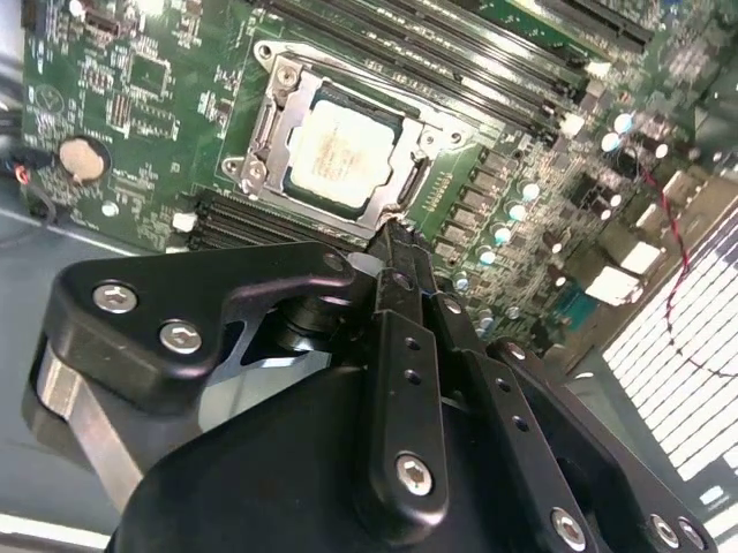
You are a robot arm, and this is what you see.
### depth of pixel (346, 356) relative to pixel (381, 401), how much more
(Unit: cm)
3.3cm.

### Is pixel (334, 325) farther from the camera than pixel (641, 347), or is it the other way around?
Pixel (641, 347).

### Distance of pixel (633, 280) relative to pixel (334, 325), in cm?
18.0cm.

